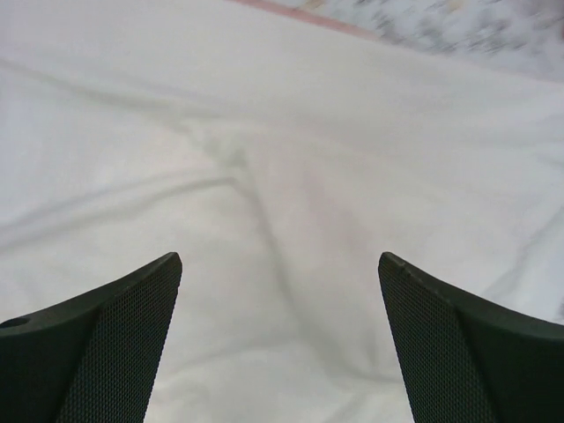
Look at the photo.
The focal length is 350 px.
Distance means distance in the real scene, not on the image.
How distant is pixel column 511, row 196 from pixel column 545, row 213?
1.0 inches

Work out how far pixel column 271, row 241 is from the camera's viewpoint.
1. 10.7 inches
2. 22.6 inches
1. 10.7 inches

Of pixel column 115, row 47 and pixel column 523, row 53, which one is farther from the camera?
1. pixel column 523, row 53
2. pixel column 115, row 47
2. pixel column 115, row 47

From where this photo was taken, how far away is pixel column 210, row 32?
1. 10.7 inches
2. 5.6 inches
1. 10.7 inches

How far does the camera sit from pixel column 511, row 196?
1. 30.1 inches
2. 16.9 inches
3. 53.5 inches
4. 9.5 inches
4. 9.5 inches

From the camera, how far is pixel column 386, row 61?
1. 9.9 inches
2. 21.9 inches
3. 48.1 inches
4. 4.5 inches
1. 9.9 inches

